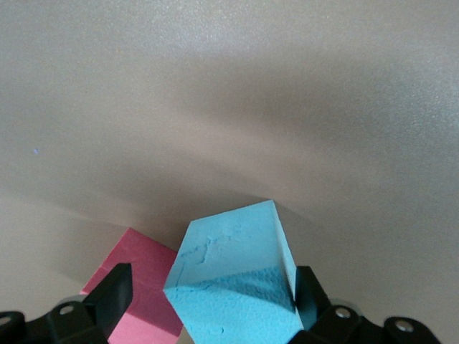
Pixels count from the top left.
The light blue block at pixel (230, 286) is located 4 centimeters from the end effector's fingertips.
